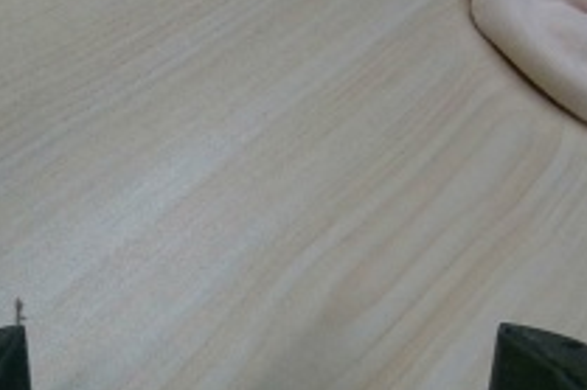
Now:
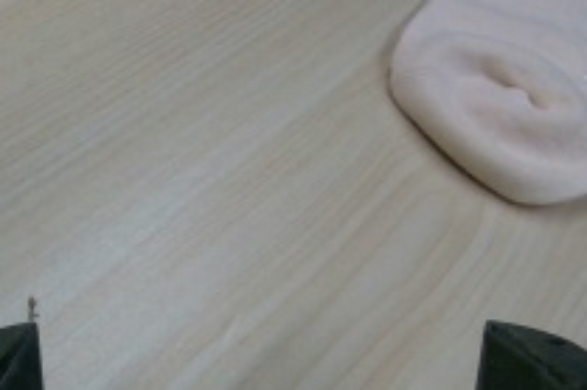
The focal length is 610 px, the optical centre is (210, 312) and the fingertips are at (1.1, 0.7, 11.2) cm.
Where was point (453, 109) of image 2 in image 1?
[536, 32]
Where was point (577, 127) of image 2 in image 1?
out of view
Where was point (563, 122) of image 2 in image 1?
out of view
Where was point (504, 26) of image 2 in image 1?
out of view
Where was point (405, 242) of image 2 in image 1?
[491, 158]
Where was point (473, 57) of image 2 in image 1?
out of view
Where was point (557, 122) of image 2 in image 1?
out of view
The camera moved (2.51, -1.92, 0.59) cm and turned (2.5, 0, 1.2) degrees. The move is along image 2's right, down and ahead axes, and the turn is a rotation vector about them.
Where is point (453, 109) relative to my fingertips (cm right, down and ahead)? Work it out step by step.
In image 1: (536, 32)
Lens distortion: small
Without the rotation = (536, 32) rotated by (-2.5, 0, -1.2) degrees = (524, 57)
Disparity in x = 524 - 453 = 71 px
Pixels from centre = 524 - 210 = 314 px
Depth = (focal length · move right - pixels from centre · move ahead) / disparity = (610 · 2.51 - 314 · 0.59) / 71 = (1531.1 - 185.26) / 71 = 1345.84 / 71 = 19.0 cm
Right of the camera = (x - centre x) · depth / focal length = (453 - 210) · 19.0 / 610 = 7.6 cm
Down from the camera = (y - centre y) · depth / focal length = (109 - 312) · 19.0 / 610 = -6.3 cm
Offset = (right, down, depth) - fingertips = (7.6, -6.3, 19.0) - (1.1, 0.7, 11.2) = (6.5, -7.0, 7.8) cm
Between the fingers? no
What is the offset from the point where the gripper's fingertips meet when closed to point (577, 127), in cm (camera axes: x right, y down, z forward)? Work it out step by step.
In image 1: out of view, so can't triangulate
Depth ≈ 18.8 cm
Right of the camera = (x - centre x) · depth / focal length = (577 - 210) · 18.8 / 610 = 11.3 cm
Down from the camera = (y - centre y) · depth / focal length = (127 - 312) · 18.8 / 610 = -5.7 cm
Offset = (right, down, depth) - fingertips = (11.3, -5.7, 18.8) - (1.1, 0.7, 11.2) = (10.2, -6.4, 7.6) cm
Between the fingers? no
